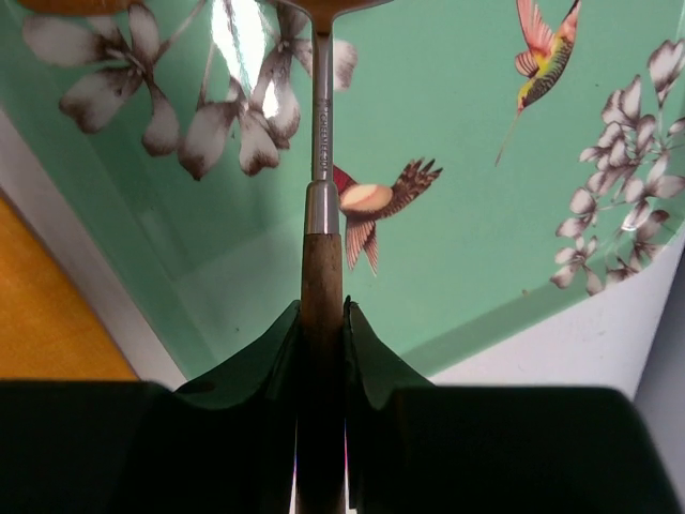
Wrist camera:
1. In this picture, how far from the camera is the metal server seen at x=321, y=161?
About 116 mm.
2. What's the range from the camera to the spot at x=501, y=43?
About 173 mm.
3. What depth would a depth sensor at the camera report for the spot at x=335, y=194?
About 118 mm.
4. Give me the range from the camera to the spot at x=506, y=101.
About 188 mm.
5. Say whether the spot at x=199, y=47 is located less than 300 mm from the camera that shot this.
Yes.
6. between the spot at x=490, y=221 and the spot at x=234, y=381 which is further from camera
The spot at x=490, y=221.
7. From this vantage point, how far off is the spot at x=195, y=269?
About 174 mm.
